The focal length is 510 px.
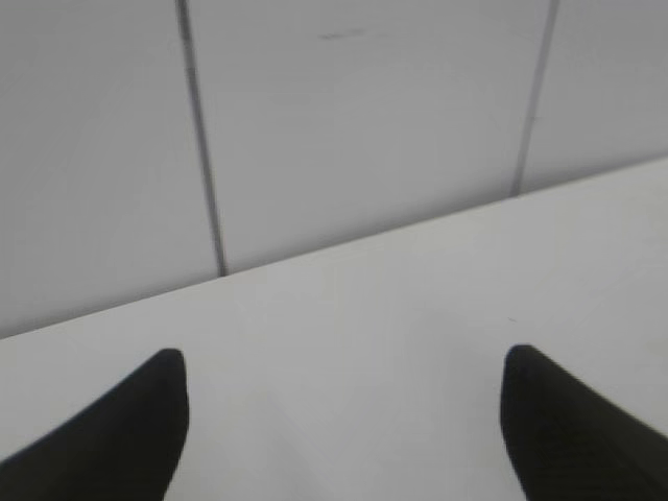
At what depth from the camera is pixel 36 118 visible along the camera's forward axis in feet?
1.29

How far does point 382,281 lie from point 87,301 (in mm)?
276

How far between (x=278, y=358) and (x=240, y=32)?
269mm

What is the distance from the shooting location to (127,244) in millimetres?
472

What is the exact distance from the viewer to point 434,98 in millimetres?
544

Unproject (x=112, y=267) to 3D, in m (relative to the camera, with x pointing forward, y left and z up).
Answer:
(0.476, 0.204, -0.031)

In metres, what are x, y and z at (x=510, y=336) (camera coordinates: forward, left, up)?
(0.403, -0.138, -0.081)

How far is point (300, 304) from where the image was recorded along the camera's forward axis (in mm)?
463

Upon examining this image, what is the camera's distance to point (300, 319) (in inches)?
17.54

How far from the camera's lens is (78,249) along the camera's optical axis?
45.7 centimetres

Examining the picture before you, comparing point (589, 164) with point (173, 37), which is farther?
point (589, 164)

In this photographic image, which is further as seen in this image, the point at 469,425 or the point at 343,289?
the point at 343,289

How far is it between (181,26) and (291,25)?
9.5cm

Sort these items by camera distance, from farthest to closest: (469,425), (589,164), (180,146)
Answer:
1. (589,164)
2. (180,146)
3. (469,425)

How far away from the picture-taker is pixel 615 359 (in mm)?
376

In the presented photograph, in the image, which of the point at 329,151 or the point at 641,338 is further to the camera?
the point at 329,151

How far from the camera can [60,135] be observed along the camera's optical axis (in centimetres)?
40.7

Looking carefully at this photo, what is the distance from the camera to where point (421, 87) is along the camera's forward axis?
0.53 meters

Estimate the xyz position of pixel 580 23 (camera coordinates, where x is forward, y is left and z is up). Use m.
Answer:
(0.570, -0.271, 0.231)

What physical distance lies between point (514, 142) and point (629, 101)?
0.566ft

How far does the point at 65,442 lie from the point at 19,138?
0.39 m

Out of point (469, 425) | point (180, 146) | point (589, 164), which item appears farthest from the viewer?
point (589, 164)

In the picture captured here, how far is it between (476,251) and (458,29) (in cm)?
22.3
